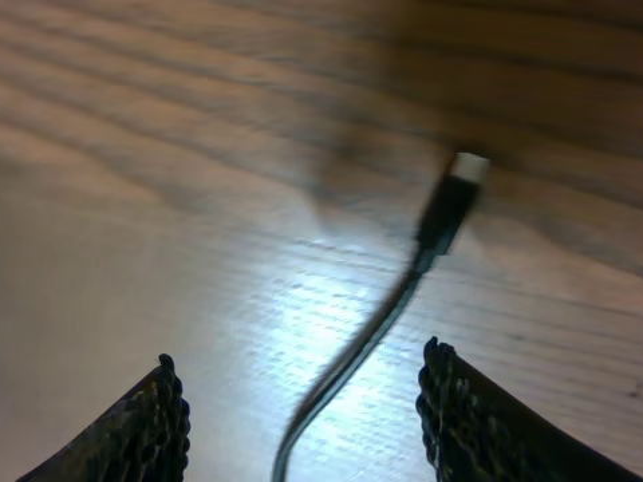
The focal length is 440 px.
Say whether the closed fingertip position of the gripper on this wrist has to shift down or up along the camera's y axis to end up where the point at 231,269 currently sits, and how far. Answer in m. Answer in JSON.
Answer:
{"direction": "up", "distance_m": 0.024}

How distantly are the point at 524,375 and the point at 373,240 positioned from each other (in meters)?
0.065

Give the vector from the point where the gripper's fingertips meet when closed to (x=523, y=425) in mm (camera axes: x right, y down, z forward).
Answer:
(37, -8, -29)

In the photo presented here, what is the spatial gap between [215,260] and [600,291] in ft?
0.403

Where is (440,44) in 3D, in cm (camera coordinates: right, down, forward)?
(3.3, -5.5, 12.3)

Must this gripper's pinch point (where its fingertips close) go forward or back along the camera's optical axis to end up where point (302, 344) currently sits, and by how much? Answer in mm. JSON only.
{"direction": "forward", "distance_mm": 64}

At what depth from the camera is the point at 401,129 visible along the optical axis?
13.1 centimetres

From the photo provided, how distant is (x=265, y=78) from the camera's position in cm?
13.6

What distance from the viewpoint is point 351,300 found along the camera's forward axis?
15.0cm

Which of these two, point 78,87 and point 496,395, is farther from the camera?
point 78,87

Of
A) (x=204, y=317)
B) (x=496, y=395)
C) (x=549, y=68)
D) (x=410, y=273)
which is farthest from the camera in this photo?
(x=204, y=317)

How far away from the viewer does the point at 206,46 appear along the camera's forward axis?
0.137m

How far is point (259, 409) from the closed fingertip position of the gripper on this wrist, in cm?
8.5

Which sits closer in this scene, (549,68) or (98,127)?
(549,68)

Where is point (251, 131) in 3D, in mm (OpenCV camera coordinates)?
(-23, -36, 141)

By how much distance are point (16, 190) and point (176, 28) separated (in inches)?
3.86

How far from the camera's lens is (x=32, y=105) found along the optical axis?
0.516ft

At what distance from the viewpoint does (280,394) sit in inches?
6.59

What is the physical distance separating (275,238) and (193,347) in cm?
5.9

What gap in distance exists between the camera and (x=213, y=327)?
0.166 meters

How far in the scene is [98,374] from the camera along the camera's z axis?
18.7 cm

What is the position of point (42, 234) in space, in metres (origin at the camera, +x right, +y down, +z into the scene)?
(-0.117, -0.003, 0.173)

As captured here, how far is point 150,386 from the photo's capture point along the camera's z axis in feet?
0.274

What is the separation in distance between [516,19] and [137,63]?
0.384ft

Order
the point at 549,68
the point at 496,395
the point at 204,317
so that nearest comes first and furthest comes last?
the point at 496,395 < the point at 549,68 < the point at 204,317

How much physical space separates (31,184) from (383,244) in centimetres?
14.2
